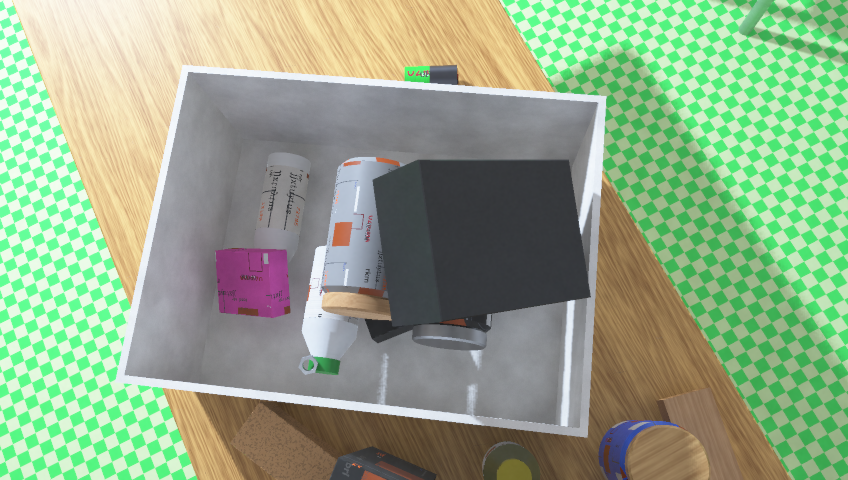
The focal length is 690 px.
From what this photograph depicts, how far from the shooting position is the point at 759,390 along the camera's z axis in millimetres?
1381

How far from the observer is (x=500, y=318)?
2.472 feet

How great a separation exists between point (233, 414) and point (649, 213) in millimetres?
1034

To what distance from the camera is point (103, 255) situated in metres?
1.54

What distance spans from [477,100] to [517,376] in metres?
0.29

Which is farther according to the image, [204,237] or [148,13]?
[148,13]

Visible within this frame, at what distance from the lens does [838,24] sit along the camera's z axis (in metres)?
1.56

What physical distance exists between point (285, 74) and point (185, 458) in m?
1.04

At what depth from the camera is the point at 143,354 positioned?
2.057ft

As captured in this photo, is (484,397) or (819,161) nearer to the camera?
(484,397)

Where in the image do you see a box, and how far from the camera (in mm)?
(284, 445), 691 mm

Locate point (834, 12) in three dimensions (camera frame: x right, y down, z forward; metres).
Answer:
(0.927, -0.514, 1.567)

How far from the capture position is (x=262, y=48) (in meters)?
0.86

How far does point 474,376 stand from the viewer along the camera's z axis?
0.74 metres

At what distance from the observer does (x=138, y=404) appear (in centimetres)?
145.4

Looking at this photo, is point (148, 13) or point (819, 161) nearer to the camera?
point (148, 13)

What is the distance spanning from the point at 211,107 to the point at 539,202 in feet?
1.21

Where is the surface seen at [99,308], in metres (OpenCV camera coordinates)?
(-0.706, 0.149, 1.511)
